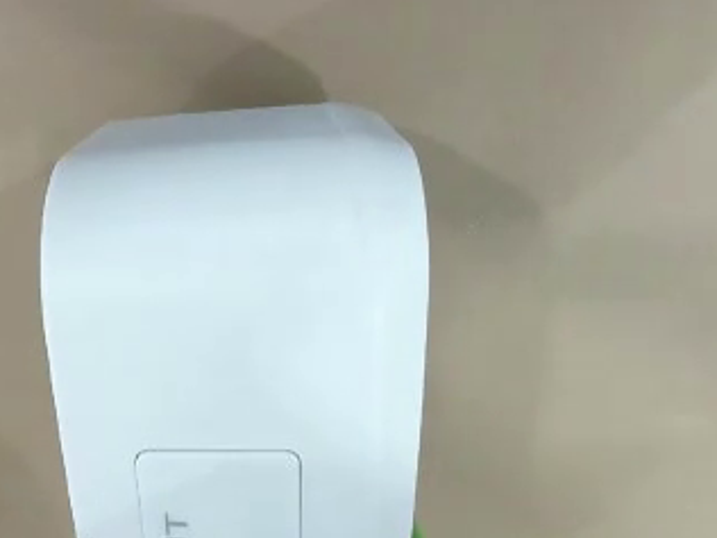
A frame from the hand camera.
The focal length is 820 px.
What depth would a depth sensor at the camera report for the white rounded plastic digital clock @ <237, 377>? Around 9.6 centimeters
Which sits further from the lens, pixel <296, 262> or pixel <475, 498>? Pixel <475, 498>
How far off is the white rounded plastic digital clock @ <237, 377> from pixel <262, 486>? Around 1.5 centimeters
